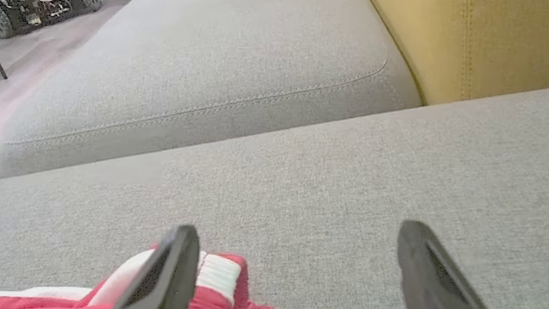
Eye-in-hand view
Q1. How far into the scene is the spot at pixel (x=10, y=3), counting from the camera?
A1. 3.039m

Q2. Tell me if the spot at pixel (x=159, y=61) is beyond 2m from the camera. Reply YES or NO.
A2. NO

Q3. Find the depth of the spot at pixel (x=495, y=62).
A3. 0.515m

Q4. Taking the spot at pixel (x=40, y=271) as the closer one, how much farther is the spot at pixel (x=28, y=48)?
A4. 2.409m

Q5. From the camera, how far is the spot at pixel (x=475, y=8)?
A5. 0.497m

Q6. Judge whether the spot at pixel (x=131, y=149) lies more than 0.4m away from the camera. Reply YES or NO.
A6. YES

